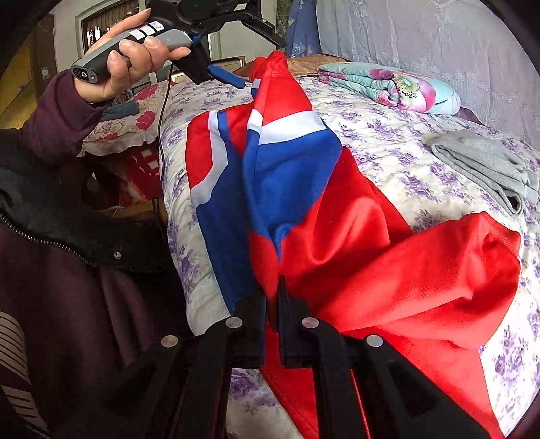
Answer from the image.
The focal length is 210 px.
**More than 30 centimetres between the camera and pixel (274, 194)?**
no

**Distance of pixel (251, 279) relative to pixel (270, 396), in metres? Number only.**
0.075

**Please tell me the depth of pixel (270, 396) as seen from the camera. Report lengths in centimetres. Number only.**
9.0

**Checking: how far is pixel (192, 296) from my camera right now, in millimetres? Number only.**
145

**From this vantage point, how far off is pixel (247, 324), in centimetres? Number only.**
7.7

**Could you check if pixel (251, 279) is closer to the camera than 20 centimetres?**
yes

